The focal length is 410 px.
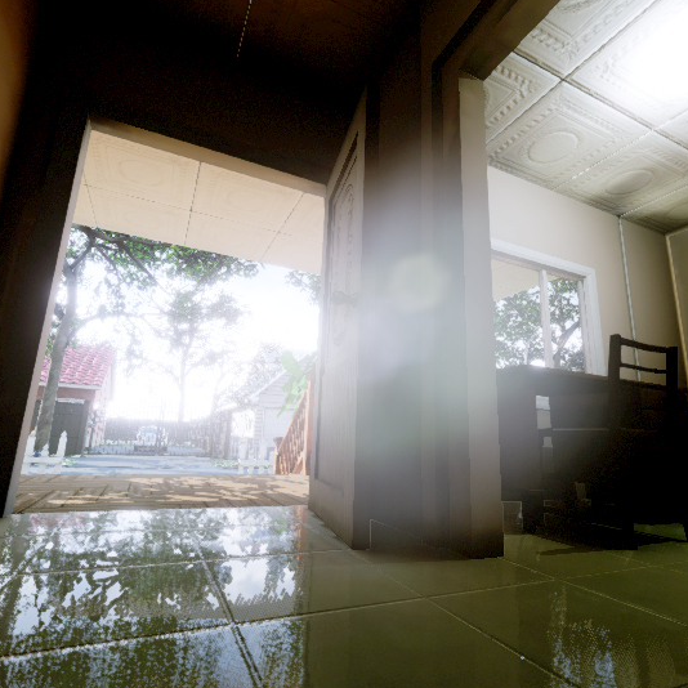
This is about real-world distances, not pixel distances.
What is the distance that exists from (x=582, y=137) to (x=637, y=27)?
2.97 feet

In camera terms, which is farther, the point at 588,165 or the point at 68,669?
the point at 588,165

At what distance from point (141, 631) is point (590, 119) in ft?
12.8

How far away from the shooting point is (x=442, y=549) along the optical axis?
1.59 metres

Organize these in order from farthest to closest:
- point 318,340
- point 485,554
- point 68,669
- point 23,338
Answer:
point 318,340 → point 23,338 → point 485,554 → point 68,669

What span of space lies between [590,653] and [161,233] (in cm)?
550

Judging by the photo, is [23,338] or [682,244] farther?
[682,244]

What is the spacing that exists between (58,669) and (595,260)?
467cm

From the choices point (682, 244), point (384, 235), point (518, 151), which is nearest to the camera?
point (384, 235)

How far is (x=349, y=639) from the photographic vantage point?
84 centimetres

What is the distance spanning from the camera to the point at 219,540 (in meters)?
1.59

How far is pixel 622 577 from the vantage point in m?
1.33

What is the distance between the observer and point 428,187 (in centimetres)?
199

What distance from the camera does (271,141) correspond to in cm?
276

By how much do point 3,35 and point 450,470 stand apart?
264cm

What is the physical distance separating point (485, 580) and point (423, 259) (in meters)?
1.32

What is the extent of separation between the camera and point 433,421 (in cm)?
172

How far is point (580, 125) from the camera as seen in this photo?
3.15 m

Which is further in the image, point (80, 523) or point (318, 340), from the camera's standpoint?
point (318, 340)

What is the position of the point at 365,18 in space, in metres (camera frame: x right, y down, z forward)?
(0.12, -1.91, 2.41)

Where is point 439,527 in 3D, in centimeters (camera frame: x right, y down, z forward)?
(38, 72, 163)

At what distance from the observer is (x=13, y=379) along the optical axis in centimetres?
193

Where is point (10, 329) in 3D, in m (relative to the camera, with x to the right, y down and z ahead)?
(-1.59, -0.07, 1.97)
